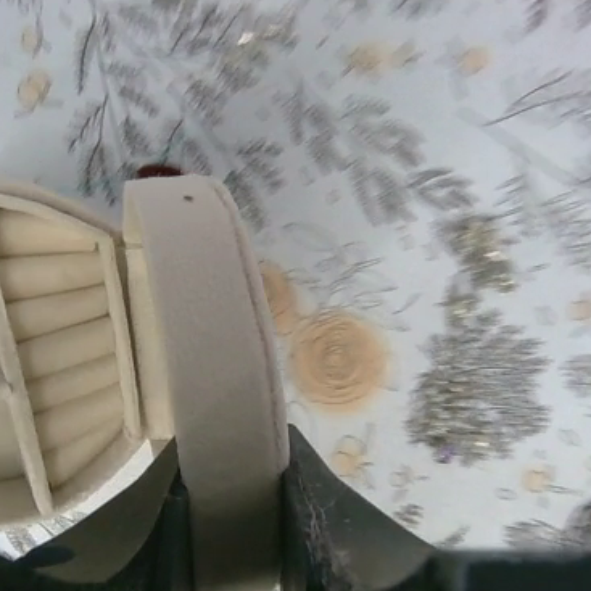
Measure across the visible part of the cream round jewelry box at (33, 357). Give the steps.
Actual size ~ 9.4 cm
Endpoints: (30, 186), (36, 519)
Size in pixels = sqrt((36 - 30)**2 + (519 - 186)**2) = 333 px
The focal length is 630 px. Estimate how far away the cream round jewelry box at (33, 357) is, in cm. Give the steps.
Distance = focal length * actual size / size in pixels = 630 * 9.4 / 333 = 17.8 cm
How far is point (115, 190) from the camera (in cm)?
25.0
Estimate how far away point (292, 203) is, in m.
0.25
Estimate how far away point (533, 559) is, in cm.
3.3
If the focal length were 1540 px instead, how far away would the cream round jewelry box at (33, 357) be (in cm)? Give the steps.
Distance = focal length * actual size / size in pixels = 1540 * 9.4 / 333 = 43.5 cm
